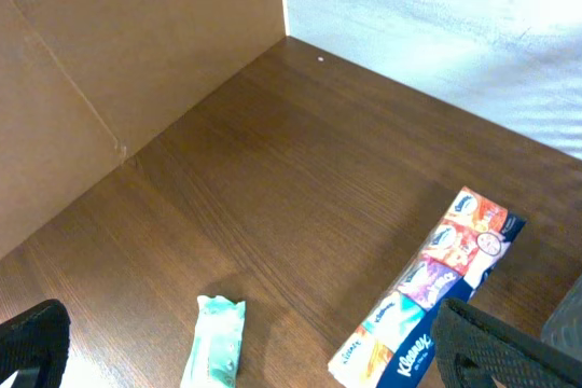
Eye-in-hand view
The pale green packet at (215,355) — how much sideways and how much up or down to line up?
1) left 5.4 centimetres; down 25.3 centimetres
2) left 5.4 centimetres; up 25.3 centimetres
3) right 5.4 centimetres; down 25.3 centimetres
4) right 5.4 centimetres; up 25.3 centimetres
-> 1
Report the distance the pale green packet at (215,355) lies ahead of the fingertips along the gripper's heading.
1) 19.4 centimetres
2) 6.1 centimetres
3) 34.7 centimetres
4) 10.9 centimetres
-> 1
